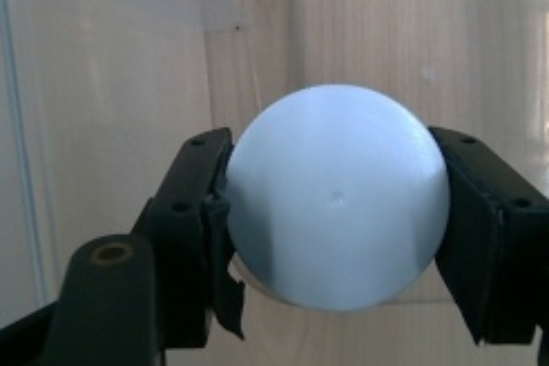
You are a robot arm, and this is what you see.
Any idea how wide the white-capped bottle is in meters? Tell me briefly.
Something like 0.04 meters.

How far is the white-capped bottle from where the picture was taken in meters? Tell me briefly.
Roughly 0.08 meters.

